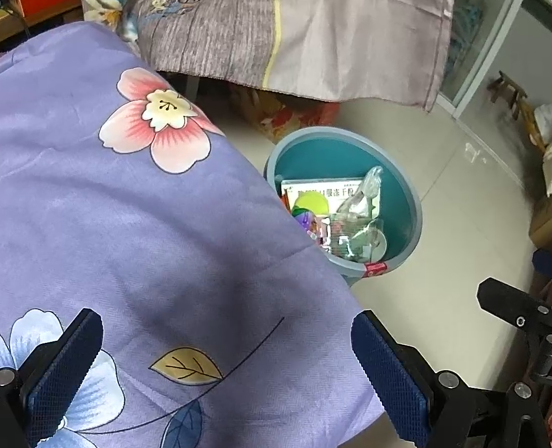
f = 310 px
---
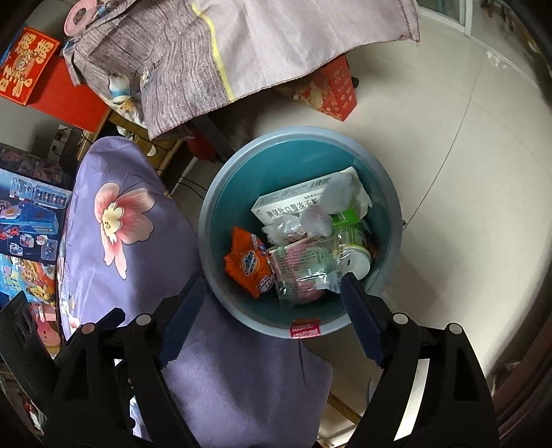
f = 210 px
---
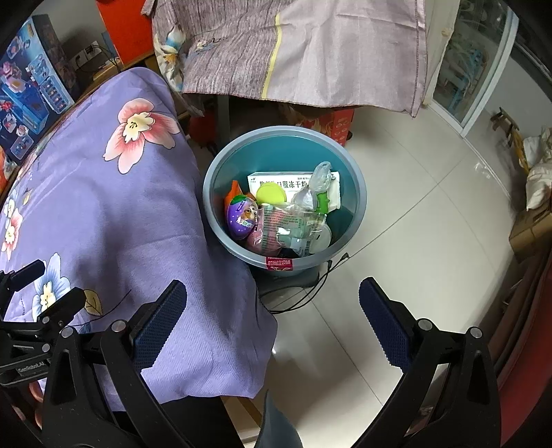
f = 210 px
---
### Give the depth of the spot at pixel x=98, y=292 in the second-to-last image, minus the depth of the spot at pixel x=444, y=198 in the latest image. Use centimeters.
-45.5 cm

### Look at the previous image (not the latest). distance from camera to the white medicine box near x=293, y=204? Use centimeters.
27.6 cm

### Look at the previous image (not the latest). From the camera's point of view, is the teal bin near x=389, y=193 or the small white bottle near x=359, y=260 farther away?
the small white bottle

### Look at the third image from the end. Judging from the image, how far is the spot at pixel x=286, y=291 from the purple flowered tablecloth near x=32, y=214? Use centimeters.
24.9 cm

